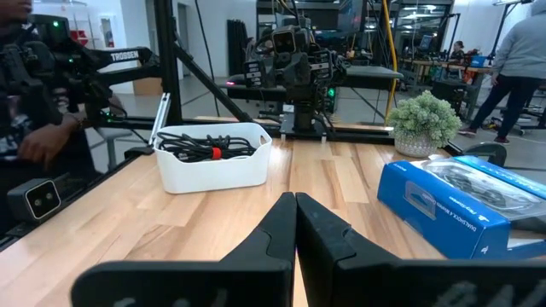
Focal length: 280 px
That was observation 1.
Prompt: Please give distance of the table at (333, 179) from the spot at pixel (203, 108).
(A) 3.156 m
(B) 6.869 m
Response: A

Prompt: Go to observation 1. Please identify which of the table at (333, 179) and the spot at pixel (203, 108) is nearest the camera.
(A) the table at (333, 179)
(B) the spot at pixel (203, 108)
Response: A

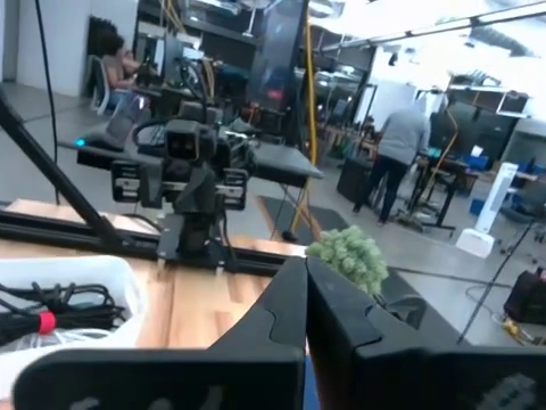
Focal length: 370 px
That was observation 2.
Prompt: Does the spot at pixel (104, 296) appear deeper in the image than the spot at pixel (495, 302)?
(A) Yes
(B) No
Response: B

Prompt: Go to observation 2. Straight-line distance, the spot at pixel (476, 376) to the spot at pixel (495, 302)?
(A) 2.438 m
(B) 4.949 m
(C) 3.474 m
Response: C

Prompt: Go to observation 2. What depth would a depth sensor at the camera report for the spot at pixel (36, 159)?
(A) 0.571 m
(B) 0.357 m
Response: A

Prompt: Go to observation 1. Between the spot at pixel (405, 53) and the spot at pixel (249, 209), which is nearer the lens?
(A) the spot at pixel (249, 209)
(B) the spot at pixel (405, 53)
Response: A

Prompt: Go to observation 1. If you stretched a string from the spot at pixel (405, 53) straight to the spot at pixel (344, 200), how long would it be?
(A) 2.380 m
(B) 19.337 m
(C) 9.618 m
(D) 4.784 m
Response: D

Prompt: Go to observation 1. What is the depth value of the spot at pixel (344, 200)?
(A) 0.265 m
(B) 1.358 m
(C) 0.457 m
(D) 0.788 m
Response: C

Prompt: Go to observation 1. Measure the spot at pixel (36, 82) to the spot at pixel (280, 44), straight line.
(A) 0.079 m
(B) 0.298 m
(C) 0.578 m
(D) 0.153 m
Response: C

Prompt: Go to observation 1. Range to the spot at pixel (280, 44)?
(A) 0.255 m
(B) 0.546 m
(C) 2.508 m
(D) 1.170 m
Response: B

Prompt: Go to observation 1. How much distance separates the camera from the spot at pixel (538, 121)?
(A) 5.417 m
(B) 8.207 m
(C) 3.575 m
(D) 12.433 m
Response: C

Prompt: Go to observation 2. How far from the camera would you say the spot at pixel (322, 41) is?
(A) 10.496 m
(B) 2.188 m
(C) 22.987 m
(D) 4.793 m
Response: D

